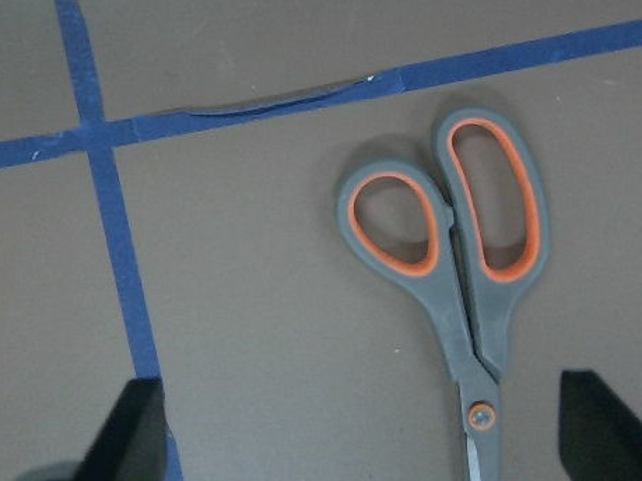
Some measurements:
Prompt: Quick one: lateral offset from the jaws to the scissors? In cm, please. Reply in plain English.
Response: Probably 5.1 cm to the right.

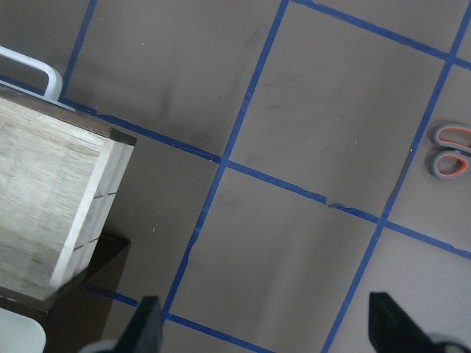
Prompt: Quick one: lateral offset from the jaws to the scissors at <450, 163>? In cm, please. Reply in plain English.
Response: Probably 28.2 cm to the right.

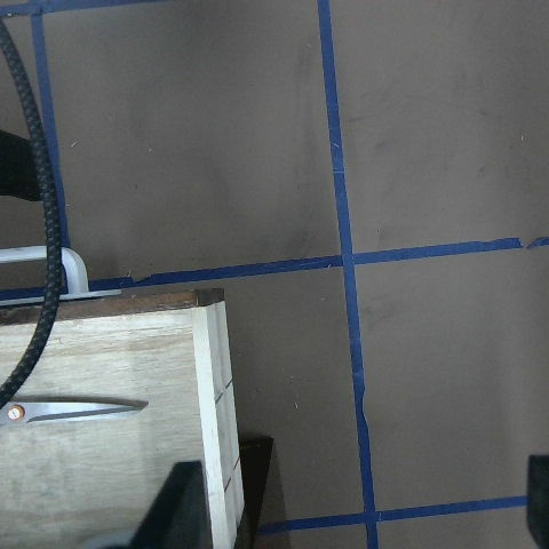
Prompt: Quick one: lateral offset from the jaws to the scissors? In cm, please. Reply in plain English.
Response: Probably 21.0 cm to the left.

